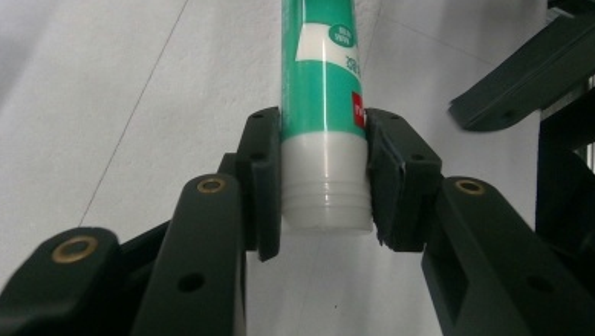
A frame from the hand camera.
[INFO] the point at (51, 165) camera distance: 128 mm
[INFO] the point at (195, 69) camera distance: 150 mm
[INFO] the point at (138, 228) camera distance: 129 mm
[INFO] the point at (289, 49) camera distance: 91 mm
